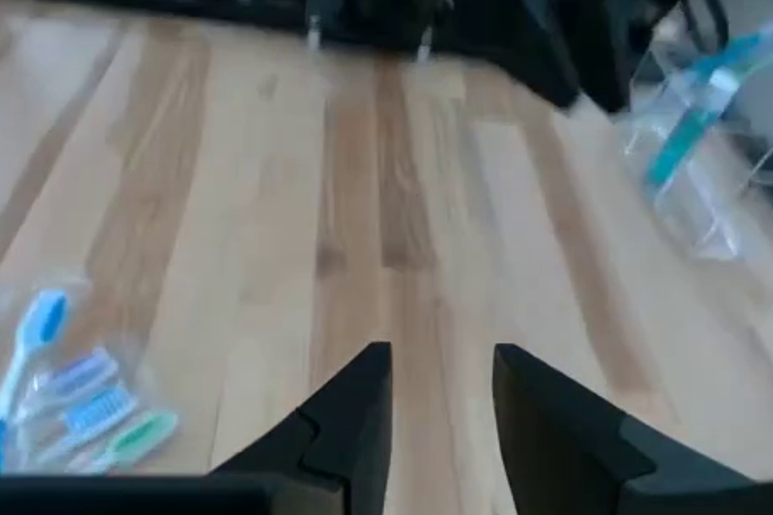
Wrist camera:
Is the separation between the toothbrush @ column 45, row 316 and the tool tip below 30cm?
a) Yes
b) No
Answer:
a
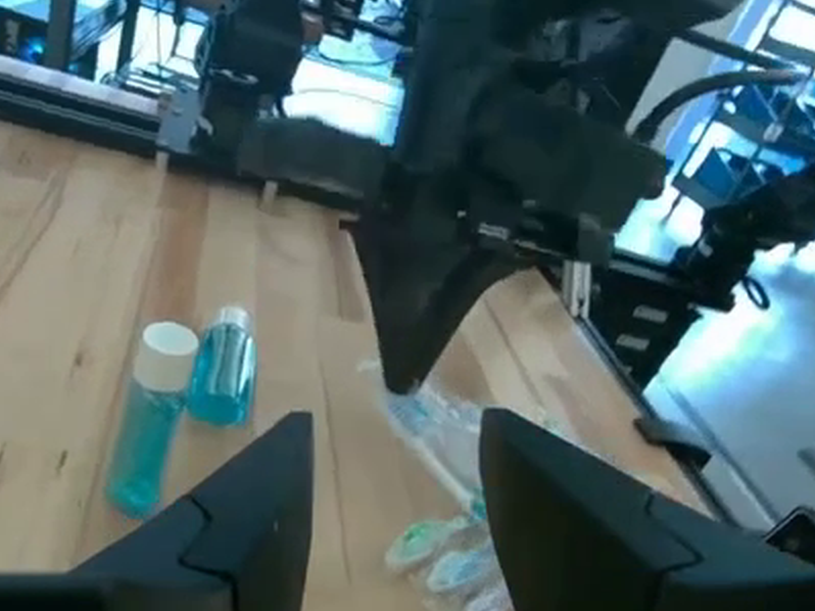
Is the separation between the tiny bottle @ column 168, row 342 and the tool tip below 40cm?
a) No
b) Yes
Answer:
b
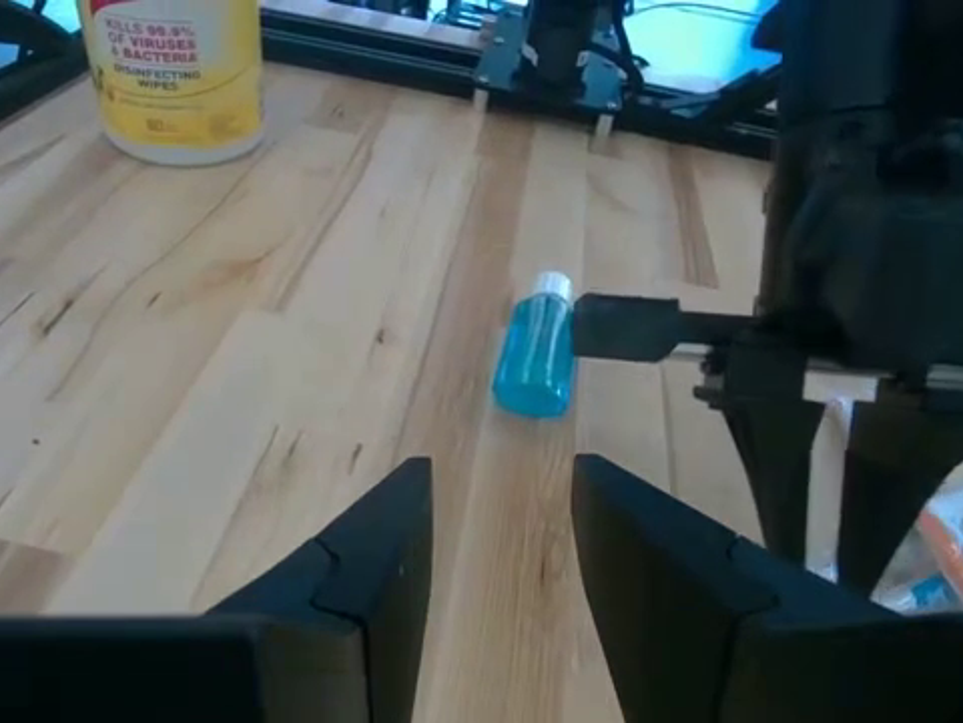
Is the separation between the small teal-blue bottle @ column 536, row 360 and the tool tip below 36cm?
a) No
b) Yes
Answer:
b
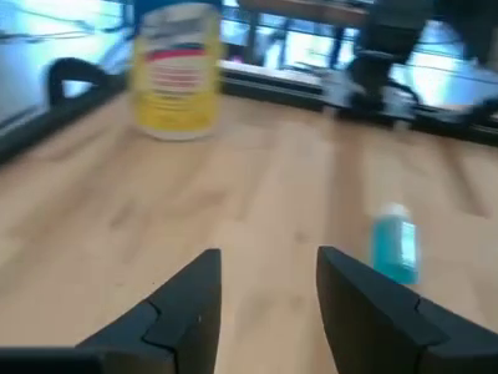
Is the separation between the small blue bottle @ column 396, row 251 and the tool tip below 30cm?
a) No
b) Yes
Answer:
b
